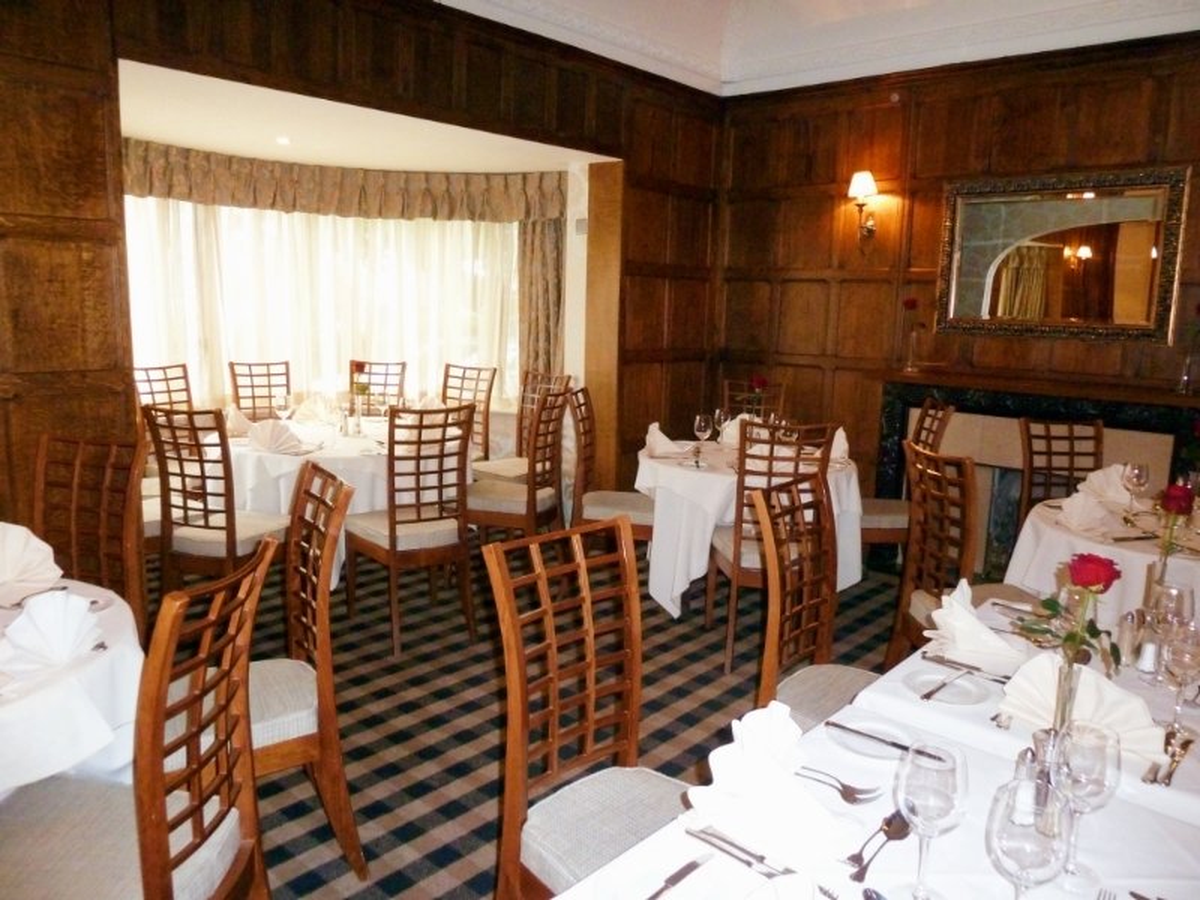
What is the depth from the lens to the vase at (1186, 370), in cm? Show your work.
Opposite edges: (1189, 352), (1183, 394)
Real span across the line of sight: about 18.3 cm
Apparent span = sqrt((1189 - 1183)^2 + (394 - 352)^2) = 42 px
Focal length: about 870 px
Distance from the camera = focal length * real span / apparent span = 870 * 18.3 / 42 = 379.1 cm
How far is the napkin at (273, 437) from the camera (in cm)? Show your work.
Opposite edges: (247, 435), (301, 440)
Real span across the line of sight: about 25.1 cm
Apparent span = sqrt((301 - 247)^2 + (440 - 435)^2) = 54 px
Distance from the camera = focal length * real span / apparent span = 870 * 25.1 / 54 = 404.4 cm
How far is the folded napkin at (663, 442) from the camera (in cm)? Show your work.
Opposite edges: (644, 446), (687, 446)
Real span across the line of sight: about 20.2 cm
Apparent span = 687 - 644 = 43 px
Distance from the camera = focal length * real span / apparent span = 870 * 20.2 / 43 = 408.7 cm
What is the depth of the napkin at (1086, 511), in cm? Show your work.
Opposite edges: (1062, 500), (1112, 534)
Real span across the line of sight: about 20.0 cm
Apparent span = sqrt((1112 - 1062)^2 + (534 - 500)^2) = 60 px
Distance from the camera = focal length * real span / apparent span = 870 * 20.0 / 60 = 290.0 cm
